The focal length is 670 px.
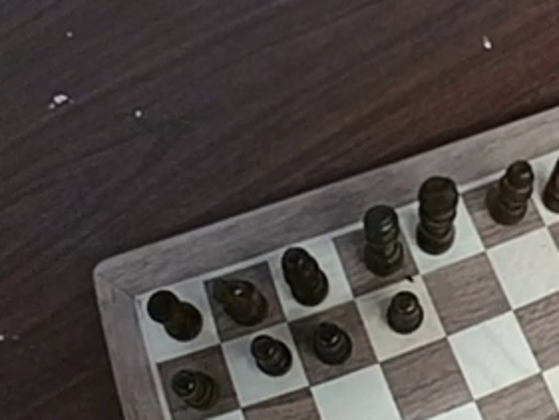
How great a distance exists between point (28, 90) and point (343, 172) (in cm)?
20.3

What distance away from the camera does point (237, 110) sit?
1.188 ft

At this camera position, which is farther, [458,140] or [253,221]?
[458,140]

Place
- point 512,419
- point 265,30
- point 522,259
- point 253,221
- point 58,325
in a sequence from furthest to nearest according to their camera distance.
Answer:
point 265,30 > point 58,325 > point 253,221 > point 522,259 > point 512,419

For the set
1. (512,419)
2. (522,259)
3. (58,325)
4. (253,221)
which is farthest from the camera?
(58,325)

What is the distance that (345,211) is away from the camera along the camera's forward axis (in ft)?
0.994

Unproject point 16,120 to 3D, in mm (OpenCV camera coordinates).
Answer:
(-160, -50, 385)

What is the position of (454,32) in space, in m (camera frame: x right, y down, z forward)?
(0.098, -0.100, 0.359)

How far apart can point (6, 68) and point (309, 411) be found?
28.4 centimetres

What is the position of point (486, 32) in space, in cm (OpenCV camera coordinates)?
(11.6, -10.0, 35.6)

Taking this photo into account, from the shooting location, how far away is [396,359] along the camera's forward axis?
0.273 m

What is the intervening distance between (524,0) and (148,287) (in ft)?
0.865

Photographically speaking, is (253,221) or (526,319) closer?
(526,319)

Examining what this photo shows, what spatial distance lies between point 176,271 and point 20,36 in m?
0.214

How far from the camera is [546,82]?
0.339 m

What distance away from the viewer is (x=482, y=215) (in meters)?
0.291

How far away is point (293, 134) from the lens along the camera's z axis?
35.0 cm

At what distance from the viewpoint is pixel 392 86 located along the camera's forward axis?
1.156 ft

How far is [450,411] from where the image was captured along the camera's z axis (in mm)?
261

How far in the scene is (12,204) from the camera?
363mm

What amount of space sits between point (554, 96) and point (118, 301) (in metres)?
0.246

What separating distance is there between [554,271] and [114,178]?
0.229 metres

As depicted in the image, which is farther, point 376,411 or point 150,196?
point 150,196
